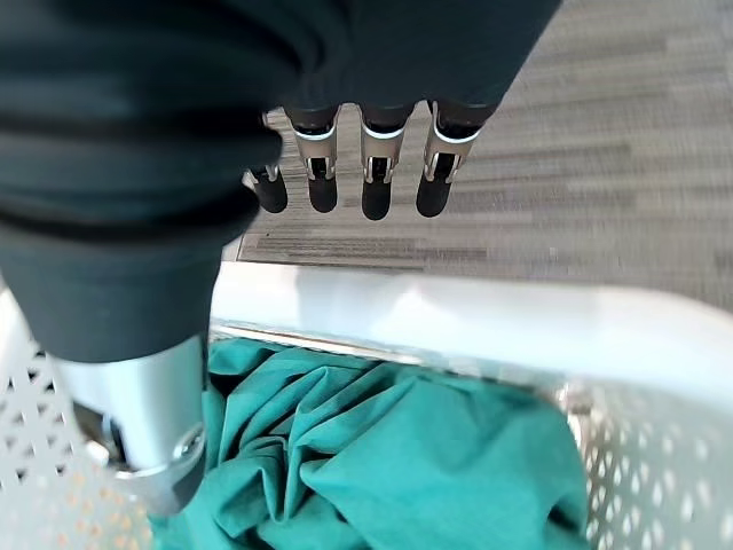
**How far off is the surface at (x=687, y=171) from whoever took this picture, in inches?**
19.3 in

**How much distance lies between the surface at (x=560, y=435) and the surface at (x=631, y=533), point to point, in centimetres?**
3.6 cm

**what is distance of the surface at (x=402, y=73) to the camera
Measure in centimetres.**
7.4 cm

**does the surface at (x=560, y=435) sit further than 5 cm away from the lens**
yes

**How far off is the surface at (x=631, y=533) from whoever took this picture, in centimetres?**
10.6 cm

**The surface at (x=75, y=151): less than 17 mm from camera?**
no

